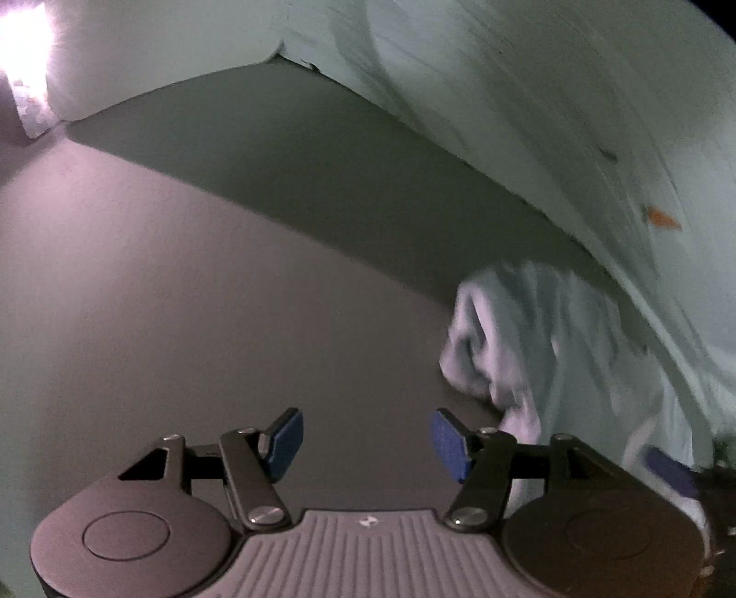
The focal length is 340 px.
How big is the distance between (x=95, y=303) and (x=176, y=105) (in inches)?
10.84

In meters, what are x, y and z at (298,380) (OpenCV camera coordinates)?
(-0.046, 0.042, 0.224)

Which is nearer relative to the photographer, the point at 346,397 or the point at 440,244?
the point at 346,397

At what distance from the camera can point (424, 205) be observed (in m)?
0.35

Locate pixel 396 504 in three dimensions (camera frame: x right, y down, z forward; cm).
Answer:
(2.0, 12.5, 20.5)

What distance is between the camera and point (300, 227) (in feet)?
0.93

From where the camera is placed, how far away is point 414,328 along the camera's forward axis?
0.28 m

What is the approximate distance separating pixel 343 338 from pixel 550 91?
41.6 centimetres

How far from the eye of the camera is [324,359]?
0.777 ft

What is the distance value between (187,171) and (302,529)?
317 millimetres

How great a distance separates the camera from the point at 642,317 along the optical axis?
45.9cm

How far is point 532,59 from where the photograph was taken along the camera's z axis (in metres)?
0.31

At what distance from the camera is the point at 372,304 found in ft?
0.90

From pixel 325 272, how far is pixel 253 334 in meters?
0.08

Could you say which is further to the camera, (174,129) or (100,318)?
(174,129)

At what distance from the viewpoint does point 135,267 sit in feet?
0.69
